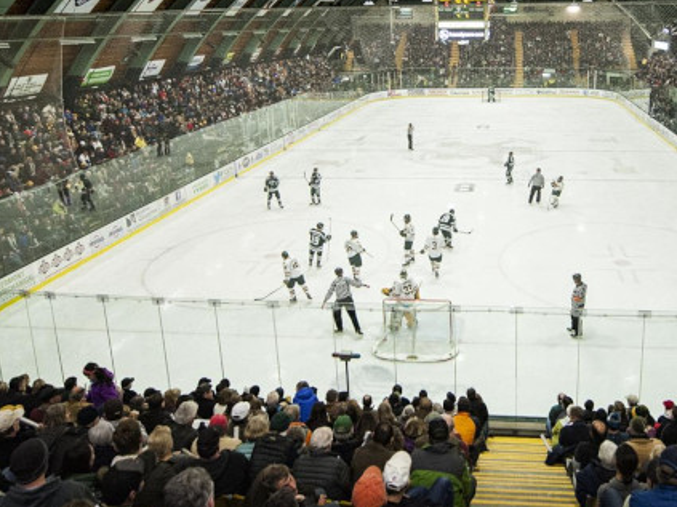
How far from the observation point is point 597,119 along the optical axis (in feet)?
122

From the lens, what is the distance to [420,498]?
159 inches

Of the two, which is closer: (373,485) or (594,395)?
(373,485)

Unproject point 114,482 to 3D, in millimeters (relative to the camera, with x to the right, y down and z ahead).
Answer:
(-1063, 1108, 3656)

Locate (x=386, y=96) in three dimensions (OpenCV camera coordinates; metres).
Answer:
(3.32, -10.50, 48.59)

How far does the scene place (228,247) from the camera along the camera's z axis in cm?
1846

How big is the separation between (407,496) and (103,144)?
79.9 feet

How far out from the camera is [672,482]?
3.28 meters

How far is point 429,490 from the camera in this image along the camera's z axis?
14.2ft

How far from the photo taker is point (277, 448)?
5.04 meters

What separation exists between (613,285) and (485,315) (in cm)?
529

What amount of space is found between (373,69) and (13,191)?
36281 mm

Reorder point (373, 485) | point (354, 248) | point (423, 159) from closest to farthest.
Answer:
1. point (373, 485)
2. point (354, 248)
3. point (423, 159)

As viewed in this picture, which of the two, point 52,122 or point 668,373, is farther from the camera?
point 52,122

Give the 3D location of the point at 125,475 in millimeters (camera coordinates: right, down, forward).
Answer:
(-1019, 1087, 3681)

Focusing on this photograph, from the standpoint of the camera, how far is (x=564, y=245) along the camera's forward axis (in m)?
17.0

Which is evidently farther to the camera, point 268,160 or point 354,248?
point 268,160

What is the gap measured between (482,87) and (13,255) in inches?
1524

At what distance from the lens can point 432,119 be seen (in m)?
39.0

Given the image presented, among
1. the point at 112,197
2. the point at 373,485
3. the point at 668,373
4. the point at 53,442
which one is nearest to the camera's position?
the point at 373,485

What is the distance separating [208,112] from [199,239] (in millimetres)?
16648

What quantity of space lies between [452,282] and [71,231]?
868 centimetres

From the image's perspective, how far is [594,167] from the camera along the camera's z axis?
25.7 meters
